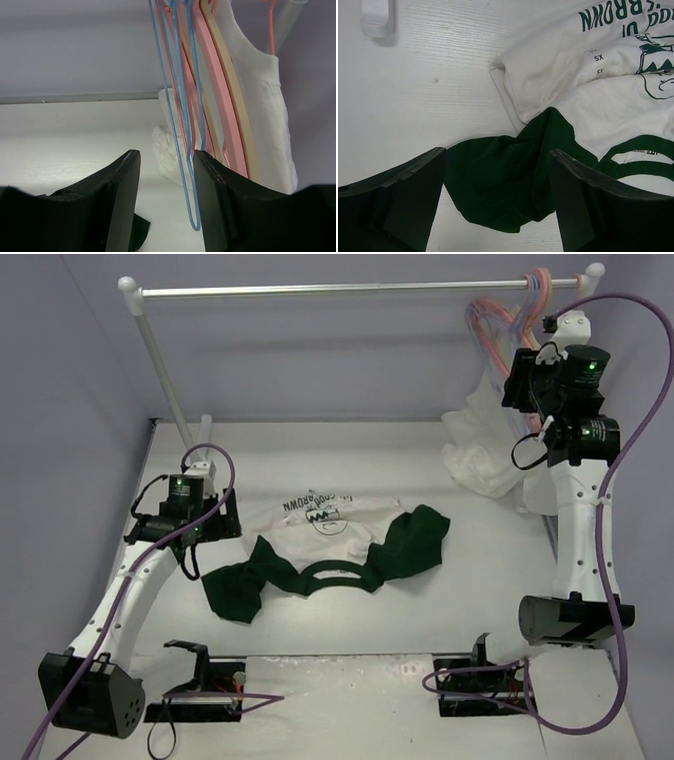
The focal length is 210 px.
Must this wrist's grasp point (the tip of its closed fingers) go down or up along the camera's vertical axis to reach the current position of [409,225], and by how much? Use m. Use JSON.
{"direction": "down", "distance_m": 0.028}

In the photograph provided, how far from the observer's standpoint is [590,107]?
0.249m

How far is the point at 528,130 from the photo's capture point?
26.7 cm

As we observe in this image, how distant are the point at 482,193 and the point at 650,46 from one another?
0.937 feet

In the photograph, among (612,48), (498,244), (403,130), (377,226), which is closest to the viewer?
(377,226)

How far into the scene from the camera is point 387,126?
276 millimetres

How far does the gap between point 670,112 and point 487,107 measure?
28.0cm

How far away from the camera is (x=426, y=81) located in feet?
0.896

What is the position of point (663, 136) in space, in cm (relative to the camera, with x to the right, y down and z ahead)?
(25.3, 1.1, 32.2)

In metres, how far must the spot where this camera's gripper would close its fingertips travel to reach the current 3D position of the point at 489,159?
0.116

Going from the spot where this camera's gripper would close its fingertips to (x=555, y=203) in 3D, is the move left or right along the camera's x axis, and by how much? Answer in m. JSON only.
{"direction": "right", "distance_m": 0.038}

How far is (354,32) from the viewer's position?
0.832ft

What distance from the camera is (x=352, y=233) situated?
62mm

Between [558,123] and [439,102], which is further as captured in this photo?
[439,102]

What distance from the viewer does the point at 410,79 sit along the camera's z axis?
27.0 centimetres

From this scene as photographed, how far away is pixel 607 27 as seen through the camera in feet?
0.931

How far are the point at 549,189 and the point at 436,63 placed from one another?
0.211 m

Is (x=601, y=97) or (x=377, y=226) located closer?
(x=377, y=226)

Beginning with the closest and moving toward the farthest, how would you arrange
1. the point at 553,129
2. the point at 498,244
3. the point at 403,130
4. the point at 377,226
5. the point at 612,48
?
the point at 377,226 < the point at 553,129 < the point at 612,48 < the point at 403,130 < the point at 498,244

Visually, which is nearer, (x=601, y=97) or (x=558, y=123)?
(x=558, y=123)

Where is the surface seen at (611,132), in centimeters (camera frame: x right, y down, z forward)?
(14.8, 0.4, 28.1)

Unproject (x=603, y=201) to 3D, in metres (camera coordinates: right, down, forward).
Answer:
(0.033, 0.024, 0.068)

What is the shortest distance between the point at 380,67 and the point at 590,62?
26.5cm

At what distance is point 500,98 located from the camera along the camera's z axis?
288mm

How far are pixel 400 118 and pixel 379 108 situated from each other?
0.098 feet

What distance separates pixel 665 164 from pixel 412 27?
0.434 meters

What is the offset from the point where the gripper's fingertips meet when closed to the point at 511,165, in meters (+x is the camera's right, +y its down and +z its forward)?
(0.015, 0.030, 0.115)
